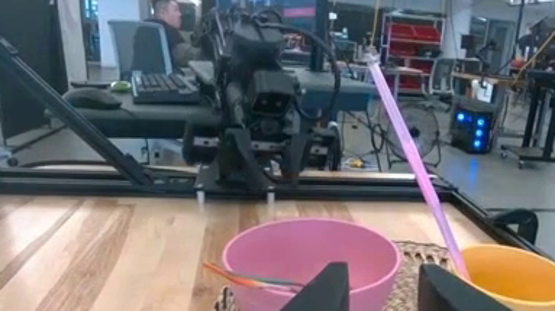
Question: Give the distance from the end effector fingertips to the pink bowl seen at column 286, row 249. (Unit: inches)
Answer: ~14.2 in

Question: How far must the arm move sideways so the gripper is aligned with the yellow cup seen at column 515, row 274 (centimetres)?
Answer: right 11.8 cm

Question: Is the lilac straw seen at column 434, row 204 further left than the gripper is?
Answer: no

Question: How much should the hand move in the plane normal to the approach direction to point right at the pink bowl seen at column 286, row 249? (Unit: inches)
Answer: left 2.6 in, then down 6.0 in

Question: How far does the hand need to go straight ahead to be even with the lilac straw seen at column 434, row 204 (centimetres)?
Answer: ~18.0 cm

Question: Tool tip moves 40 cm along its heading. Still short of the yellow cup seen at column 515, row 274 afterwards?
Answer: no

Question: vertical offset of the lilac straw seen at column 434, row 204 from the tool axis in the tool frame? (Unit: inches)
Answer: down 2.0 in

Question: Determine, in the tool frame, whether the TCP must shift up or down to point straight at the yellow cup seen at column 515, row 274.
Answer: down

